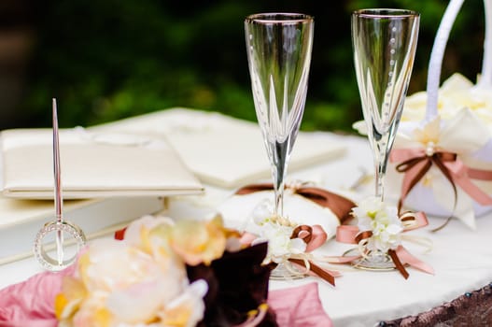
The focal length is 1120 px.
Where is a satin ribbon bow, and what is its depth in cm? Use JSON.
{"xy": [308, 231], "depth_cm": 109.4}
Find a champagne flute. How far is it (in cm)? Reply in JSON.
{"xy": [280, 93], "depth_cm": 104.2}
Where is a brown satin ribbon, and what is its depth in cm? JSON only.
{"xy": [312, 195], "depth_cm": 121.4}
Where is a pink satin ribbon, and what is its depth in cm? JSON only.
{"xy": [399, 251], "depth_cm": 111.8}
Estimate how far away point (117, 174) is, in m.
1.186
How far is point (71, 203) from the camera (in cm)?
116.4
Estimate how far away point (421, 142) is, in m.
1.239
